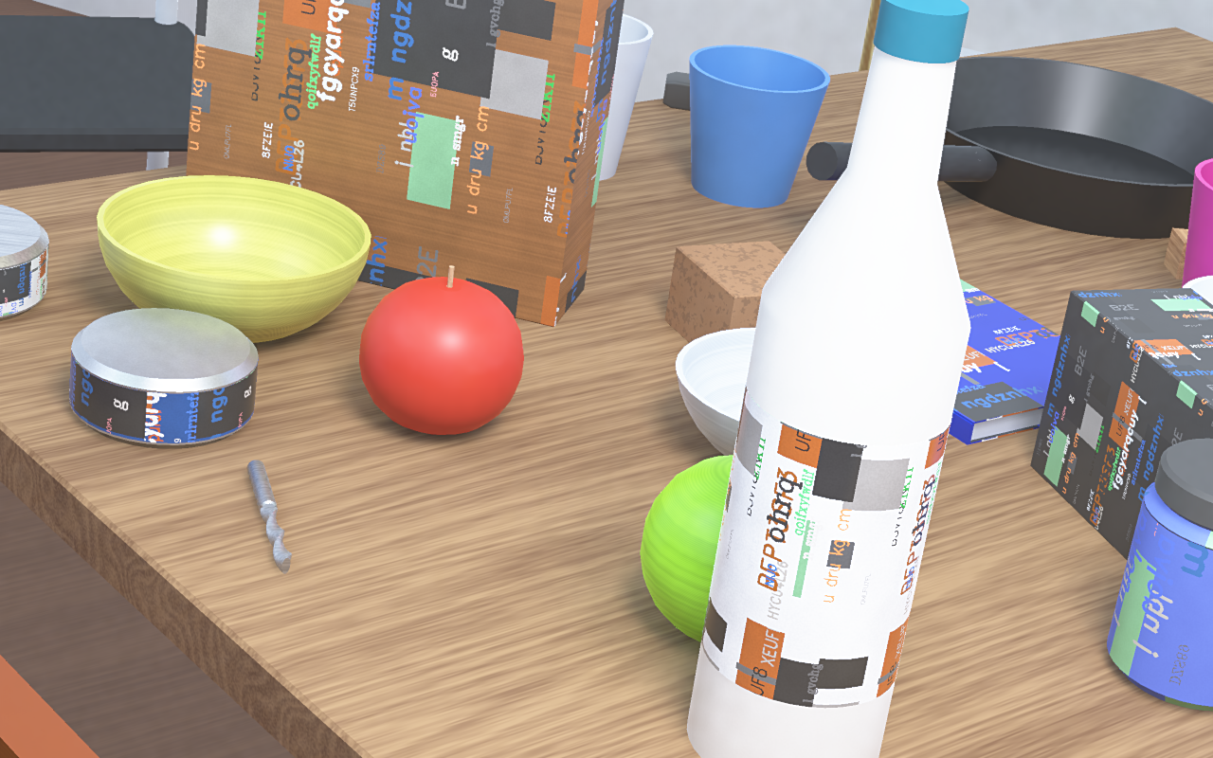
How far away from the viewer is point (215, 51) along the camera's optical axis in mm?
1287

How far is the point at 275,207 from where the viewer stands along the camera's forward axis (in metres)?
1.29

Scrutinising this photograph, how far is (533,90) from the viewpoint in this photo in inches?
49.09

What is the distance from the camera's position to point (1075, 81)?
67.10 inches

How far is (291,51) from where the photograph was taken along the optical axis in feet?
4.18

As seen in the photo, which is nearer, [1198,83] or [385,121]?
[385,121]

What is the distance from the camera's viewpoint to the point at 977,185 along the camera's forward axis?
5.072 feet

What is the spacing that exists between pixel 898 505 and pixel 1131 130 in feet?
2.86

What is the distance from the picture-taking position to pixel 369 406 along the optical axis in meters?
1.18

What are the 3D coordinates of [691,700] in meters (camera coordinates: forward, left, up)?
(0.962, -0.033, -0.126)

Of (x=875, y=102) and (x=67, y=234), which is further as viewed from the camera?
(x=67, y=234)

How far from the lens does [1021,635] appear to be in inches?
41.97

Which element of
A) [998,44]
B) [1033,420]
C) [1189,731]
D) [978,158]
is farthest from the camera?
[998,44]

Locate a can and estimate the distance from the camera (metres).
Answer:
(163, 378), 1.101 metres

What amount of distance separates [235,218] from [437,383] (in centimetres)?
22.2

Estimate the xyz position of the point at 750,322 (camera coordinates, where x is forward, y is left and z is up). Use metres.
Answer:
(1.263, -0.074, 0.029)

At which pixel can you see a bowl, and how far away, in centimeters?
[234, 246], 129.0 centimeters

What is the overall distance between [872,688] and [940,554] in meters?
0.21

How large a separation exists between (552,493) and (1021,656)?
225mm
